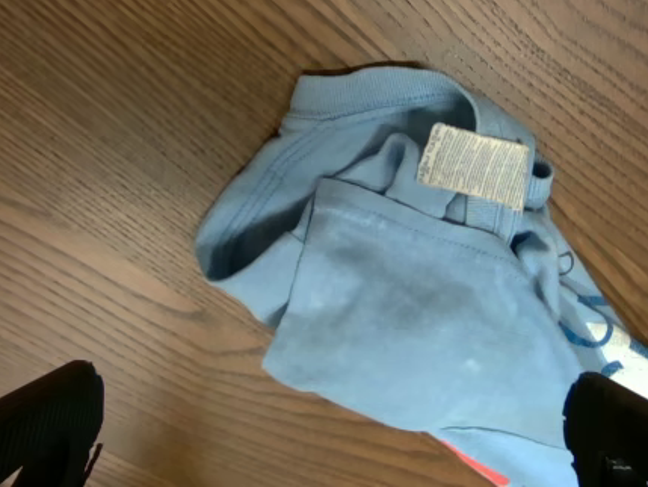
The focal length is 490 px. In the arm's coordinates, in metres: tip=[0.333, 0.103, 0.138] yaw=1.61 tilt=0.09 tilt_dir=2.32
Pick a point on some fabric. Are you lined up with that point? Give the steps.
Fabric: pixel (420, 289)
Going straight down, the gripper lands at: (314, 172)
Offset right in the picture ≈ 0.047 m
Offset up in the picture ≈ -0.048 m
Picture right, in the arm's axes = (cos(yaw), sin(yaw)) = (cos(1.61), sin(1.61)) = (-0.039, 0.999)
Picture up, in the arm's axes = (-sin(yaw), cos(yaw)) = (-0.999, -0.039)
Move = offset right * picture right + offset up * picture up = 0.047 * (-0.039, 0.999) + (-0.048) * (-0.999, -0.039) = (0.046, 0.049) m
Target = tip + move = (0.333, 0.103) + (0.046, 0.049) = (0.379, 0.152) m
Length of the move = sqrt(0.046^2 + 0.049^2) = 0.067 m
Lined up (within 0.02 m)? 0.067 >= 0.02, so no
